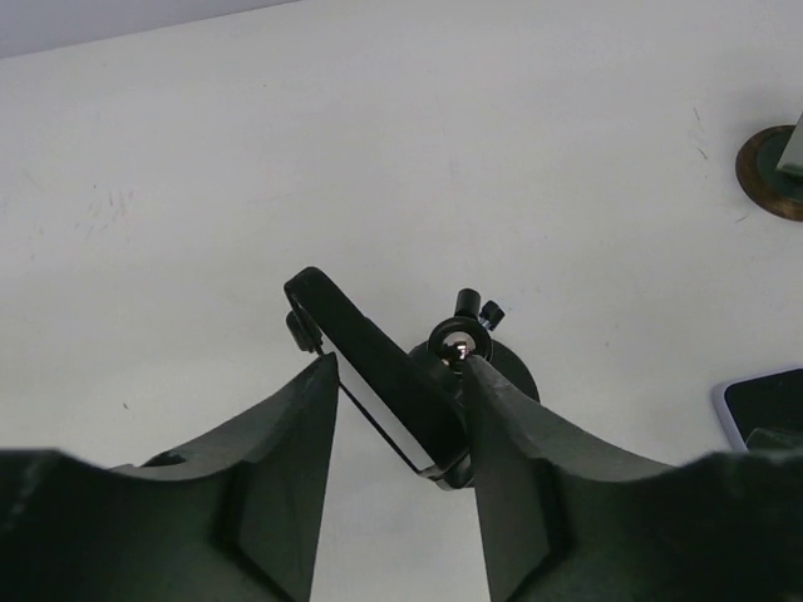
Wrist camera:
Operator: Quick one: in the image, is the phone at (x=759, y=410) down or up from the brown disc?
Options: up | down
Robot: down
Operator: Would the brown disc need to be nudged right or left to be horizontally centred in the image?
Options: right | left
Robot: left
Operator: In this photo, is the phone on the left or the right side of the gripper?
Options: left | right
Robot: right
